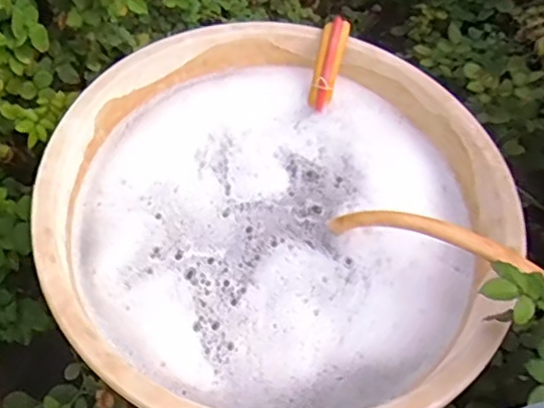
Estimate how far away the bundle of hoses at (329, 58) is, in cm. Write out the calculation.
Endpoints: (339, 16), (315, 111)
Real size ≈ 18.8 cm
Apparent size = √((339 - 315)² + (111 - 16)²) = 98 px
Focal length ≈ 630 px
Depth = focal length · real size / apparent size = 630 · 18.8 / 98 = 120.9 cm
